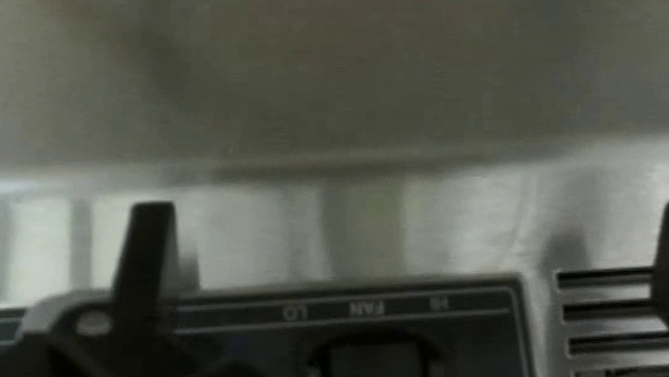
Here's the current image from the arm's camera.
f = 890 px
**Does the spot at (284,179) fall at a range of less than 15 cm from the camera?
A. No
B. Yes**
A.

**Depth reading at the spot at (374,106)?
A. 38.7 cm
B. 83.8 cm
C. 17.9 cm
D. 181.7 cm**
C.

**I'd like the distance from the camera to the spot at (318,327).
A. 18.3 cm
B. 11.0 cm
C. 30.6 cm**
A.

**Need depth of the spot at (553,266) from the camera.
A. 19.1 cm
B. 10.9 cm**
A.

